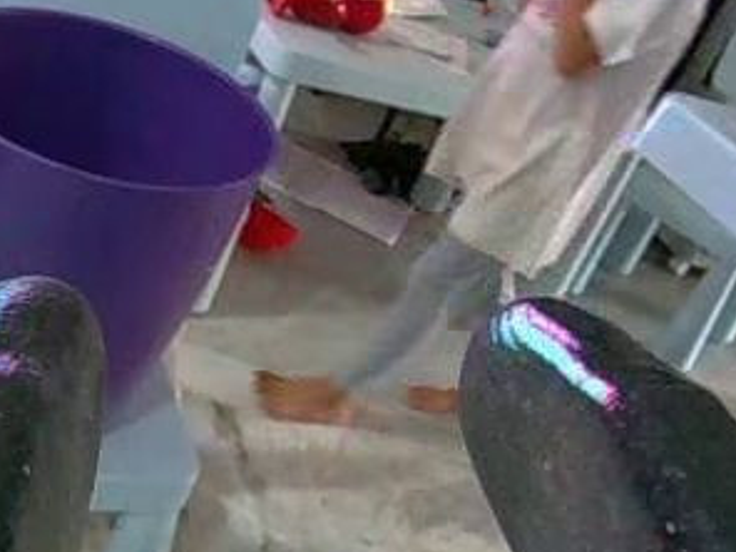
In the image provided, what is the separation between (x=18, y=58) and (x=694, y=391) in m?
0.80

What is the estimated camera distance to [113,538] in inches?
35.00

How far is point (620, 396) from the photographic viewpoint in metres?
0.08

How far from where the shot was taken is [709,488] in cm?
7.0

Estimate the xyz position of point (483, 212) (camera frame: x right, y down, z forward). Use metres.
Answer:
(0.138, -0.080, 1.275)

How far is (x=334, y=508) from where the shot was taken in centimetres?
128.9

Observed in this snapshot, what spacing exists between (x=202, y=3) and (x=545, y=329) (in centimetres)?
88.0

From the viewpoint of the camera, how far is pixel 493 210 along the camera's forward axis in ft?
4.16

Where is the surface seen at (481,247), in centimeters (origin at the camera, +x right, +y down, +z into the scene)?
(13.7, -3.7, 129.4)

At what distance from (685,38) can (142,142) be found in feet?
1.98

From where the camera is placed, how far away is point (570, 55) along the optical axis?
111.7cm

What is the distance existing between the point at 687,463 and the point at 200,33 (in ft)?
2.97

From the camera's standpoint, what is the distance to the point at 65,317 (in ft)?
0.28

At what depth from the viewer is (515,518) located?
0.09 m

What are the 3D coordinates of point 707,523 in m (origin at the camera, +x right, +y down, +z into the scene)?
(0.021, 0.016, 0.068)

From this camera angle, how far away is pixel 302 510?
1.26m
